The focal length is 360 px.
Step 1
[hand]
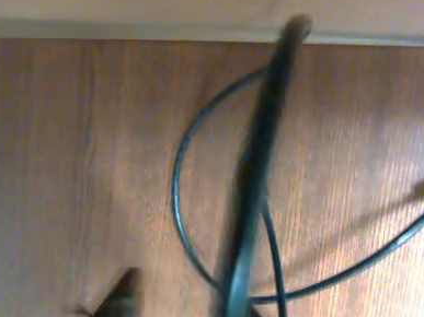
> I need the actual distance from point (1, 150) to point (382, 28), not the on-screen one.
37.6 cm.
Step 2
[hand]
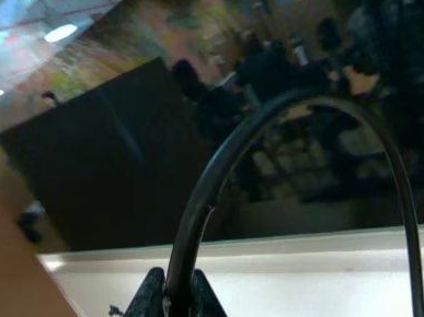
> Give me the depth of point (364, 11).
41.0 cm.
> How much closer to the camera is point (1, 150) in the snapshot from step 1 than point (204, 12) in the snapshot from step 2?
13.7 cm.
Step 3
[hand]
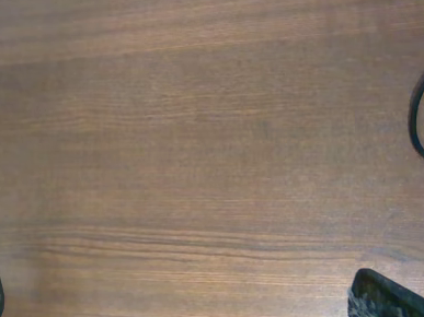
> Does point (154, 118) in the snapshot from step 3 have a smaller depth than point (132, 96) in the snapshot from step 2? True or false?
True.
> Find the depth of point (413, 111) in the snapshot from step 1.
25.5 cm.
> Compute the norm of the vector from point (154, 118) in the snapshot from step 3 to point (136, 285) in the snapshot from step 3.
21.1 cm.
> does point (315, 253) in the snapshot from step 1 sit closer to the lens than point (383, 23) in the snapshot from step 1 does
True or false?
False.
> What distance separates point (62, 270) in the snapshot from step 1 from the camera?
36.0 cm.
